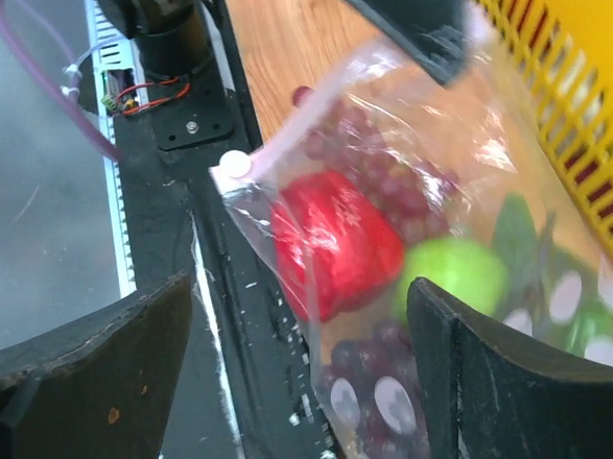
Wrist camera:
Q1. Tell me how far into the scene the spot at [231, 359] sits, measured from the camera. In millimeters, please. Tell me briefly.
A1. Along the camera's viewing axis, the spot at [231, 359] is 332 mm out.

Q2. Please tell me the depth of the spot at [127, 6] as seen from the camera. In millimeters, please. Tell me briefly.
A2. The spot at [127, 6] lies at roughly 322 mm from the camera.

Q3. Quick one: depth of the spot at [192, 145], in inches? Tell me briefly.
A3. From where the picture was taken, the spot at [192, 145] is about 15.7 in away.

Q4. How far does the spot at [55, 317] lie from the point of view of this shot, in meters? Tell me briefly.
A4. From the lens, the spot at [55, 317] is about 0.348 m away.

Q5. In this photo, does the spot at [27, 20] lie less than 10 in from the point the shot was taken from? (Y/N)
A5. N.

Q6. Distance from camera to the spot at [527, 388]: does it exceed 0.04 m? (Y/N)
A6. Y.

